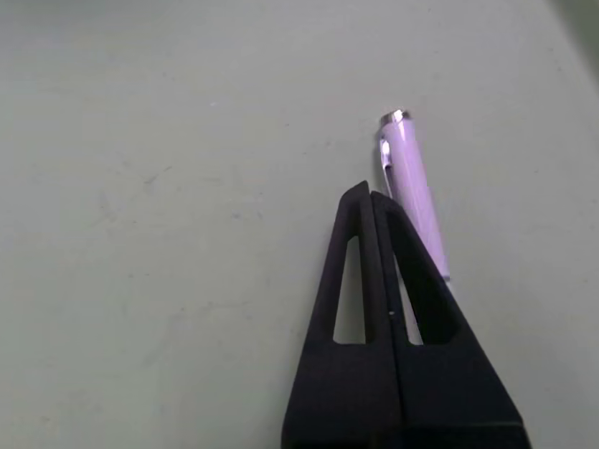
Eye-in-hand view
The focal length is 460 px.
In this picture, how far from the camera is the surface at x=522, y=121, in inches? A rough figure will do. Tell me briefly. The z-distance from the camera to the surface at x=522, y=121 is 5 inches.
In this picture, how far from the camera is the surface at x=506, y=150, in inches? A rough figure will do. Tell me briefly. The z-distance from the camera to the surface at x=506, y=150 is 5 inches.
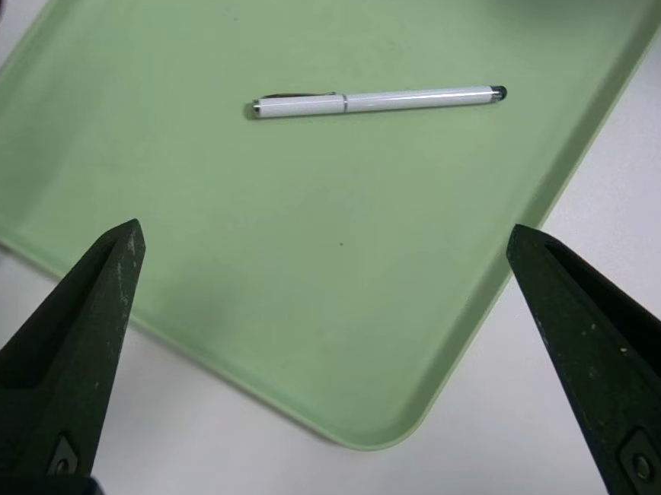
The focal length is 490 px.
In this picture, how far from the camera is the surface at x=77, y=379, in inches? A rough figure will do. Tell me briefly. The z-distance from the camera to the surface at x=77, y=379 is 3 inches.
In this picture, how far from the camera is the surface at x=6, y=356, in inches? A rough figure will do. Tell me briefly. The z-distance from the camera to the surface at x=6, y=356 is 3 inches.
